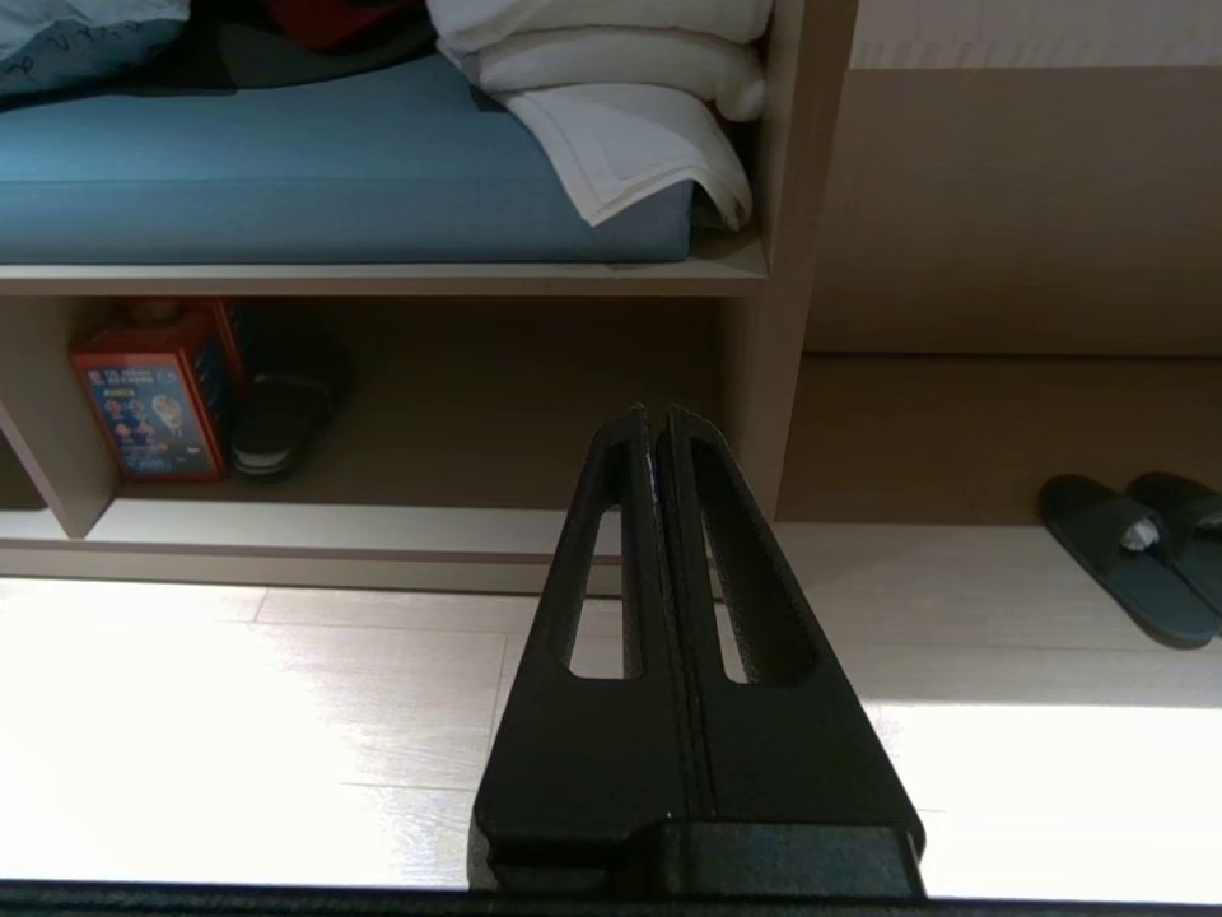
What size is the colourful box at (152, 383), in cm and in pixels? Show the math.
True size ~ 19.9 cm
Endpoints: (142, 326), (170, 479)
Size in the image = sqrt((170 - 142)**2 + (479 - 326)**2) = 156 px
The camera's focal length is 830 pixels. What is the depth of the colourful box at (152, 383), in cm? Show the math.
Distance from the camera = focal length * true size / size in the image = 830 * 19.9 / 156 = 105.9 cm
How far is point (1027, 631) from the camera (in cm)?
95.2
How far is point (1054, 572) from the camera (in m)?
1.013
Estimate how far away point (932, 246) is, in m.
1.237
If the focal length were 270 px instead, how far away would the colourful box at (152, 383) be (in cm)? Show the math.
Distance from the camera = focal length * true size / size in the image = 270 * 19.9 / 156 = 34.4 cm
